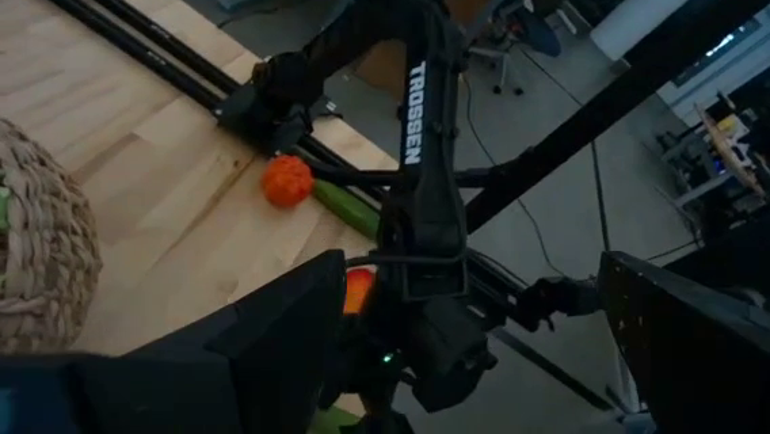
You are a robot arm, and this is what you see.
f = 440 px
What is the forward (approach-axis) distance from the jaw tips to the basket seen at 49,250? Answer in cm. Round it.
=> About 17 cm, forward only.
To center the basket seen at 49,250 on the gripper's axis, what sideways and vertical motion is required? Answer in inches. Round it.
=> You'd move 11 in left and 3 in down.
